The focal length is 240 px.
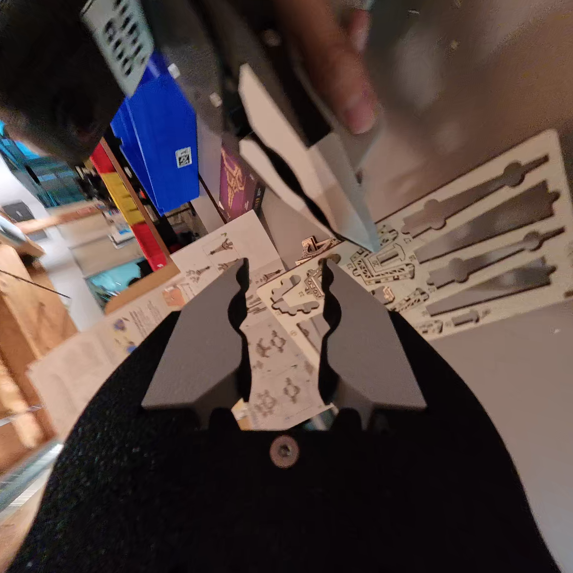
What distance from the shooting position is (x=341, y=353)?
3.03 inches

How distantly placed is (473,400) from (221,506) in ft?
0.213

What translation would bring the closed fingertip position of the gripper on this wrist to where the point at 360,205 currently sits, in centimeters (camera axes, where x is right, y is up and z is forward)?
(3.6, 2.5, -3.5)

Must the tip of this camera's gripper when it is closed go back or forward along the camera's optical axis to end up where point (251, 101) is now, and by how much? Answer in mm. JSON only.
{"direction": "back", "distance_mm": 45}

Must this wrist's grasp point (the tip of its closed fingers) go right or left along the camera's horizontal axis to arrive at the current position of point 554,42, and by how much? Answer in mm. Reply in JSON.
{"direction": "right", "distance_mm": 114}

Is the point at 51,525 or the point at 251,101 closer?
the point at 51,525

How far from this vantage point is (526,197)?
129mm

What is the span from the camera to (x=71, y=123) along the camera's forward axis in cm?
10.6

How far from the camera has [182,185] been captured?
0.524m

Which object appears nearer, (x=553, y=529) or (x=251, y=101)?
(x=251, y=101)

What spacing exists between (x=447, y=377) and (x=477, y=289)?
0.429ft

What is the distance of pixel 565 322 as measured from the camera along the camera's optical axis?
14.2 centimetres

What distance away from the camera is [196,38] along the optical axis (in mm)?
101

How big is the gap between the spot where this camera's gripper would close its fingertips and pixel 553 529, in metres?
0.331

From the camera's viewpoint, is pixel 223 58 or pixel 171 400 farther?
pixel 223 58

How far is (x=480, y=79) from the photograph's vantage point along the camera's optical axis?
0.125m

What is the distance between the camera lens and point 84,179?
198.0 centimetres

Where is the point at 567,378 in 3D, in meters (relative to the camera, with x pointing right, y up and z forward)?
(0.179, -0.059, 0.153)

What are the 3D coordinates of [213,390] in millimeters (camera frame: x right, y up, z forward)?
(-20, -28, 66)

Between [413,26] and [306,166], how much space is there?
4.50 inches

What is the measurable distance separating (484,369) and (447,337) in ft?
0.112

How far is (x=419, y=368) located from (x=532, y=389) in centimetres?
17.8

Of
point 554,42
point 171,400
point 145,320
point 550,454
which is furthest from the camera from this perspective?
point 145,320

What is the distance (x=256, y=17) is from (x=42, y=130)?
0.094 metres

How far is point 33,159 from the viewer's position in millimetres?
4292

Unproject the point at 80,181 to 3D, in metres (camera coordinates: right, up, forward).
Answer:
(-1.707, 0.868, 1.989)

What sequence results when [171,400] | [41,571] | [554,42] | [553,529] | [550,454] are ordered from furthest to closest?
[553,529], [550,454], [554,42], [171,400], [41,571]
